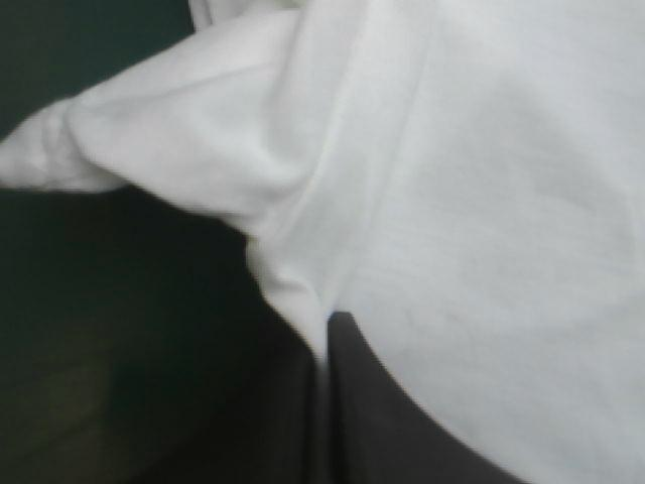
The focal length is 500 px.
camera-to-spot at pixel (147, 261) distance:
12.4 centimetres.
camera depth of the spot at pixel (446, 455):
6.4 centimetres.
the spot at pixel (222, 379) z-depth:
12.2 centimetres.
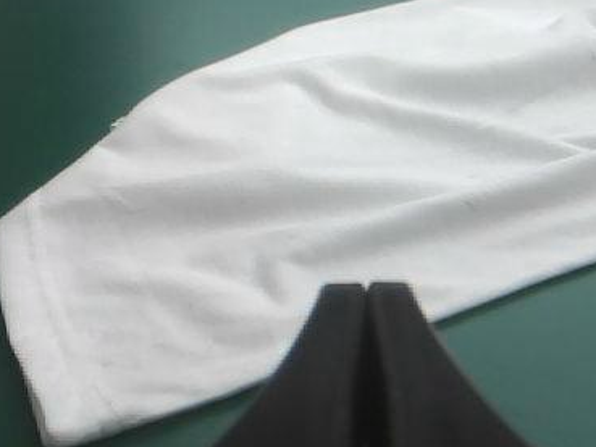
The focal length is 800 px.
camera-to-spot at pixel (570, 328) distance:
30.9 centimetres.
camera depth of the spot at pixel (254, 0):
56.7 centimetres.
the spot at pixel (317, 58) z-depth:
45.7 centimetres.
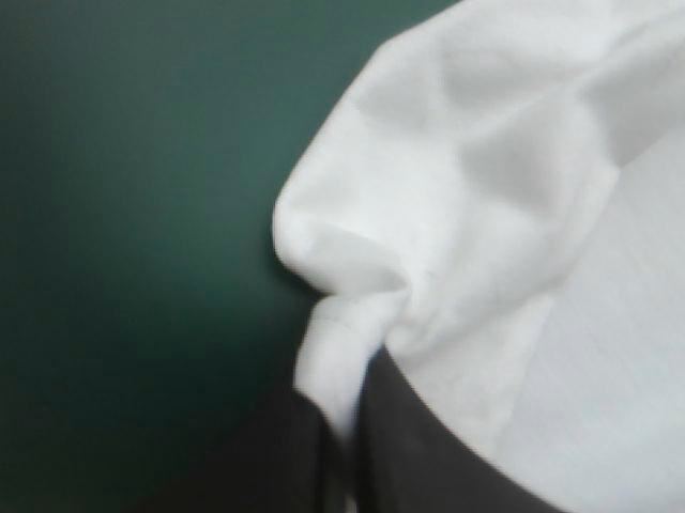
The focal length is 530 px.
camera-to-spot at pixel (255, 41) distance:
12.7 centimetres.
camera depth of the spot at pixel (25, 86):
11.4 centimetres.
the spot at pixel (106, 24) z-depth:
12.0 centimetres.
